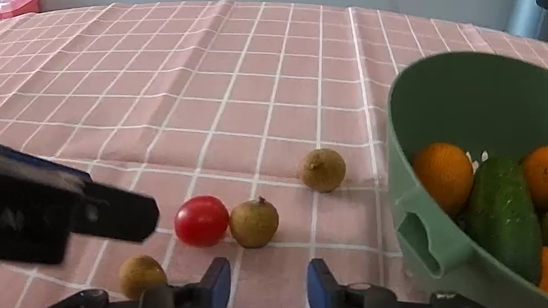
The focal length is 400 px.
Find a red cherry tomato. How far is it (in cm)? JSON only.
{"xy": [201, 221], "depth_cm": 20.2}
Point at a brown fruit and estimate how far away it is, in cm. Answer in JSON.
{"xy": [254, 221], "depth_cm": 20.1}
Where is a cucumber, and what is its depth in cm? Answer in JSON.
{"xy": [502, 224], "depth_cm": 14.2}
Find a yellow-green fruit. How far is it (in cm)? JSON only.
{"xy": [139, 274], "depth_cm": 17.5}
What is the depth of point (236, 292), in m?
0.192
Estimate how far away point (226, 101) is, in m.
0.318
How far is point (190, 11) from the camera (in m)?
0.481
